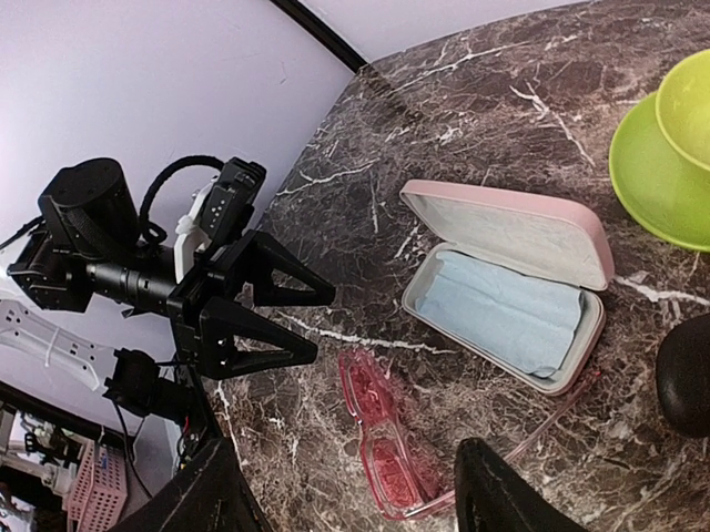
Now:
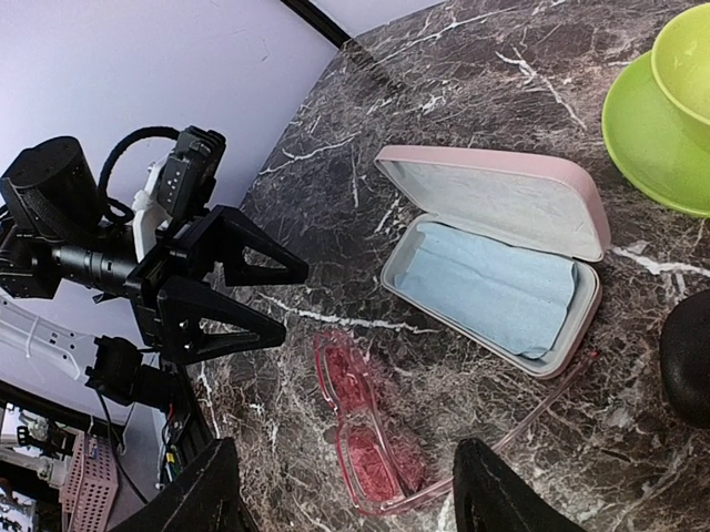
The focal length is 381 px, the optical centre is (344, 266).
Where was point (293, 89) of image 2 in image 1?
[310, 112]
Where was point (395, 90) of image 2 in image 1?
[413, 119]
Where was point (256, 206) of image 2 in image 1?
[274, 227]
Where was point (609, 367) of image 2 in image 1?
[611, 385]
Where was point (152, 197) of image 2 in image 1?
[195, 222]
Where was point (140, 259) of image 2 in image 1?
[179, 280]
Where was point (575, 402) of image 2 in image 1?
[580, 416]
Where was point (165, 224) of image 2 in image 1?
[202, 247]
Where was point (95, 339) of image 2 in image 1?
[115, 351]
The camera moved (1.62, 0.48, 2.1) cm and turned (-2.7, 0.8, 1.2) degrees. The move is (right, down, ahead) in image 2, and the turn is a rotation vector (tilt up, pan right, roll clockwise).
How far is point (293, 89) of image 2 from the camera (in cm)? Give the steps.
Match in image 1: (310, 112)
Lens distortion: too large to triangulate
Depth ≈ 73.9 cm
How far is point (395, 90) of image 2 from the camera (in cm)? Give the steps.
Match in image 1: (413, 119)
Lens distortion: too large to triangulate
Depth ≈ 45.7 cm
